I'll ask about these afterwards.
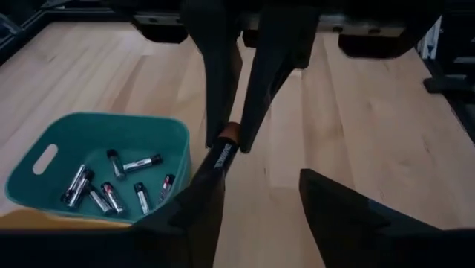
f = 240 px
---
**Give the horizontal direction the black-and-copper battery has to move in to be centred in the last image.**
right

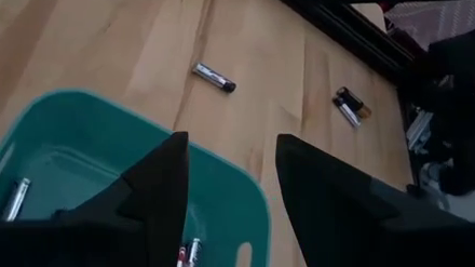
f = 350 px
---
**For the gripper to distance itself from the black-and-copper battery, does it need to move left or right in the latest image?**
left

